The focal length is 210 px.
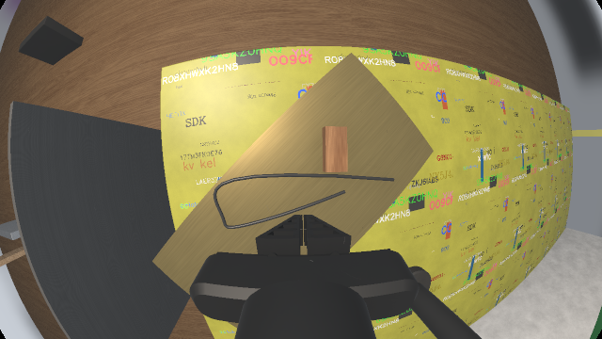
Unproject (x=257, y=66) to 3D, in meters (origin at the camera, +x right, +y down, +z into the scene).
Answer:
(-0.061, -0.143, 0.266)

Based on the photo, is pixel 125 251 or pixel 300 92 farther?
pixel 125 251

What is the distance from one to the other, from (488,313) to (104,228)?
1180mm

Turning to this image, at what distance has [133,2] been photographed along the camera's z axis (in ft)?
2.438

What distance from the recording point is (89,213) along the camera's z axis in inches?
12.70

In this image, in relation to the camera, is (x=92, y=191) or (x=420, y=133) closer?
(x=420, y=133)

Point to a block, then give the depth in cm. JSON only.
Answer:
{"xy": [335, 149], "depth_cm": 26.6}

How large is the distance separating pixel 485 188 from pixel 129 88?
1471 mm

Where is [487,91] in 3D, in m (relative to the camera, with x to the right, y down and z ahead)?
(0.419, -0.174, 0.322)

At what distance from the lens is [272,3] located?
2.850 ft

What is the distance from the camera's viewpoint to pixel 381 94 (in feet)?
0.946

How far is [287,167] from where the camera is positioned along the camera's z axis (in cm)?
27.9

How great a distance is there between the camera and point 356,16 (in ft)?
3.036

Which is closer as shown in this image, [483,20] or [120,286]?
[120,286]

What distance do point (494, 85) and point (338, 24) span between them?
0.854 meters

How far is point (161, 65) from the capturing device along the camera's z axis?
2.704 feet

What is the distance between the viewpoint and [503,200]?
0.348 m

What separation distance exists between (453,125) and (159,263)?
21.95 inches
